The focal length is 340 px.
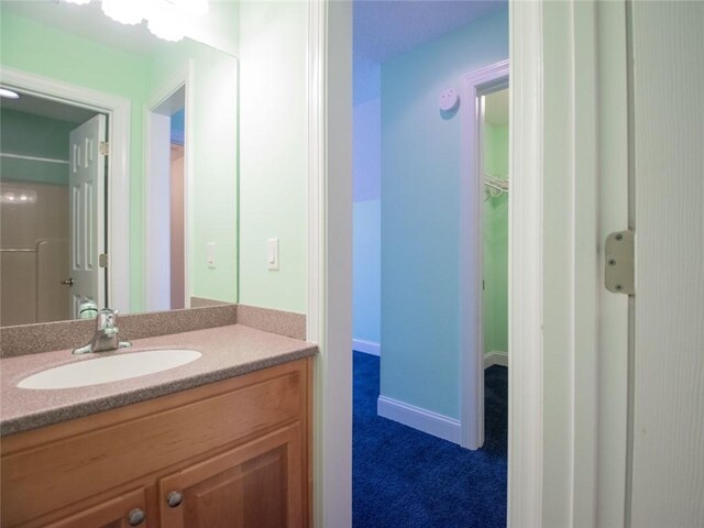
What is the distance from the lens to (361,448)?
6.59ft

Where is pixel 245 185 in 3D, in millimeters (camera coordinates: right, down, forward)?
(-454, -336, 1457)

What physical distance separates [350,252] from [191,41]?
3.70 ft

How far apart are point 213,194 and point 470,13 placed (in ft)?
5.55

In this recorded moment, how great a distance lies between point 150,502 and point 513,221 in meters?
0.99

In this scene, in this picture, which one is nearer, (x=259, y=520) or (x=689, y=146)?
(x=689, y=146)

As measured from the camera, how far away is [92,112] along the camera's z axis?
122cm

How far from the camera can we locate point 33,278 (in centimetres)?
109

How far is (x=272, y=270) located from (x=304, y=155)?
1.46 feet

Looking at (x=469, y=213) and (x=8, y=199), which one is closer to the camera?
(x=8, y=199)

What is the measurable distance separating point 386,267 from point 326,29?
1570 millimetres

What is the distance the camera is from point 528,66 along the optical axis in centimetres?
55

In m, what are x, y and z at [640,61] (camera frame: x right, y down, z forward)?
(0.37, -0.26, 0.44)

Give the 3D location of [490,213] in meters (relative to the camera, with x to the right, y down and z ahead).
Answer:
(1.46, -0.53, 3.61)

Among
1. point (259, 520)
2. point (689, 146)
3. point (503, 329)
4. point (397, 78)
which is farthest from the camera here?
point (503, 329)

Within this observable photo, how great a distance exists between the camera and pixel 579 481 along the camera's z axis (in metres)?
0.50

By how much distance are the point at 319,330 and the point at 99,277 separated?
32.6 inches

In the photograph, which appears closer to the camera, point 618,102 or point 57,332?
point 618,102

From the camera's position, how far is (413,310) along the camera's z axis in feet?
7.51

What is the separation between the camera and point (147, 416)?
0.78 metres

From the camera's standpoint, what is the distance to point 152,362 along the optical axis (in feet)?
3.61

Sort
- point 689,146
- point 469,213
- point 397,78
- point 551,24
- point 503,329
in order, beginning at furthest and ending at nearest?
point 503,329 → point 397,78 → point 469,213 → point 551,24 → point 689,146

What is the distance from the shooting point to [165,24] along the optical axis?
133 centimetres
